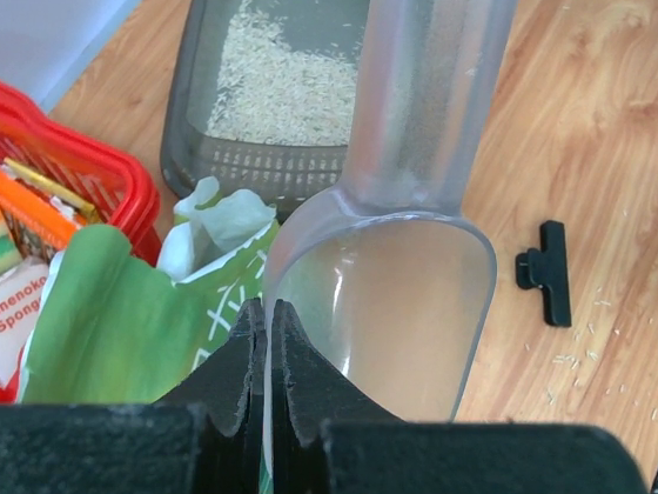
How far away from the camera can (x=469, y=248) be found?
14.5cm

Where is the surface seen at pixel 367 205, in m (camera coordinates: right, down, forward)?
(0.009, -0.011, 0.134)

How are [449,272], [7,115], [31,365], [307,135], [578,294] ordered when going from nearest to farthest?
[449,272]
[31,365]
[7,115]
[578,294]
[307,135]

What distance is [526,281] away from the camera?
0.49m

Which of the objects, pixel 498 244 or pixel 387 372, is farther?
pixel 498 244

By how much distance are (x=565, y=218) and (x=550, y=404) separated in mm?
178

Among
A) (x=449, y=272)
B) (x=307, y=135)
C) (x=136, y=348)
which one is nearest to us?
(x=449, y=272)

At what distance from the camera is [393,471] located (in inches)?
1.26

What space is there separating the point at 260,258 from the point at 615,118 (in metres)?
0.44

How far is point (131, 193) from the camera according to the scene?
0.26 m

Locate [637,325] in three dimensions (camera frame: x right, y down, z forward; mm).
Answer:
(272, 70, 479)

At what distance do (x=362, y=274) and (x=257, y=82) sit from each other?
18.78 inches

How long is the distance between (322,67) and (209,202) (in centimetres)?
35.2

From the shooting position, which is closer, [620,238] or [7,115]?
[7,115]

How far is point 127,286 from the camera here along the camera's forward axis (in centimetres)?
24.3

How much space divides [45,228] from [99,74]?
1.066 ft

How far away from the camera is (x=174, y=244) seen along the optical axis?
0.27 m

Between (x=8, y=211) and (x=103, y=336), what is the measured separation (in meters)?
0.20

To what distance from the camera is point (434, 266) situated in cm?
14.8

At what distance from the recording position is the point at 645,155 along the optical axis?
538 millimetres

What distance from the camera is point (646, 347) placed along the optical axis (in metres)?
0.47

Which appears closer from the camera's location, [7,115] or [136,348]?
[136,348]

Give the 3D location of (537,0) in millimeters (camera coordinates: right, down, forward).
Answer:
(237, -283, 612)
